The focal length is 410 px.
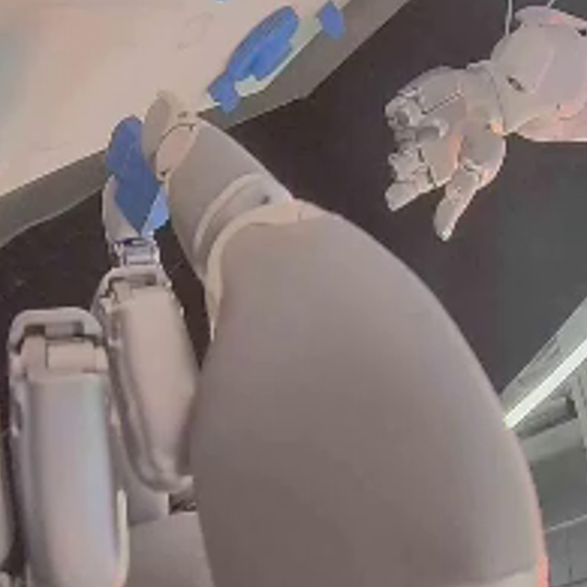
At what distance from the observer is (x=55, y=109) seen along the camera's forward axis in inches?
5.67

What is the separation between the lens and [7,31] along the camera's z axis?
0.085m

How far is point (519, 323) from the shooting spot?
137.9 cm

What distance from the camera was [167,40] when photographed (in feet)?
0.561

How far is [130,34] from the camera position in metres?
0.141

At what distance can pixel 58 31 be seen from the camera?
0.105 metres

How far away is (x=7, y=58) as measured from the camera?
0.094 metres

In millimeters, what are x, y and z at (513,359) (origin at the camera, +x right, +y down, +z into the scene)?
(827, 203, 1416)

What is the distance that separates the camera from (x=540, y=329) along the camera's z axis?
1391 millimetres

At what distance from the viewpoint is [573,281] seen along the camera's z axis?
134.8 cm
